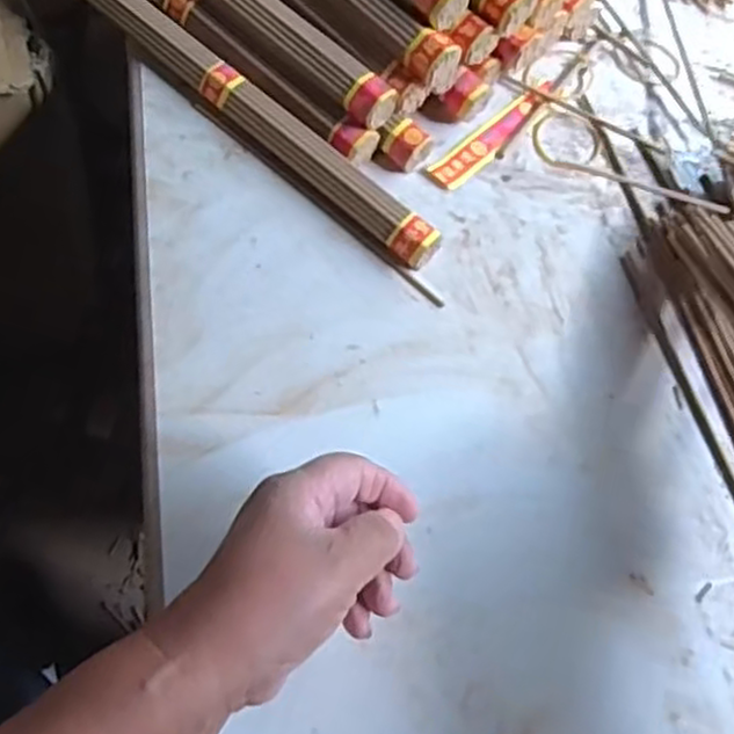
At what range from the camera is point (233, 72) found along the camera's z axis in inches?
19.22

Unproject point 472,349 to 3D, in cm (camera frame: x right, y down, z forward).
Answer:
(5.6, -1.1, 46.8)

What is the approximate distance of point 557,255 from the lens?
1.660 feet

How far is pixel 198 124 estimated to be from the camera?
0.492m

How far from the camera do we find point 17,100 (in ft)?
1.793

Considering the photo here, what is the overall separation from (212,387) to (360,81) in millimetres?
197

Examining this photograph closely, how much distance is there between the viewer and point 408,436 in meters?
0.438

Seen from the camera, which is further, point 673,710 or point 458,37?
point 458,37

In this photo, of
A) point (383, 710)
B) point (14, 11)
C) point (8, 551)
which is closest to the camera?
point (383, 710)

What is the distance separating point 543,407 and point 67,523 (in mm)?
567

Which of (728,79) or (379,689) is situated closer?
(379,689)

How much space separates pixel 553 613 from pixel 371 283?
7.60 inches

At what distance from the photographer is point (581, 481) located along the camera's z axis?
0.449 m

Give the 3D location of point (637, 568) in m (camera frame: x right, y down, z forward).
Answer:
(0.129, 0.098, 0.436)

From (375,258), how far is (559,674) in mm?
231

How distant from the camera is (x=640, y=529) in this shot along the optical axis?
446mm

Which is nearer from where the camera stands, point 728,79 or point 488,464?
point 488,464

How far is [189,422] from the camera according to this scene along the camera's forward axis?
1.361ft

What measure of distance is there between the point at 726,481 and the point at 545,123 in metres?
0.240

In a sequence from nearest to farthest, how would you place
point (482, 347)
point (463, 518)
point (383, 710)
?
point (383, 710), point (463, 518), point (482, 347)

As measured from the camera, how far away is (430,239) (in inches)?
18.37

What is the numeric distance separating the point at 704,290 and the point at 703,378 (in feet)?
0.177

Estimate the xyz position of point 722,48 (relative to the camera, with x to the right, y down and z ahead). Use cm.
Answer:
(24.2, -22.3, 60.6)
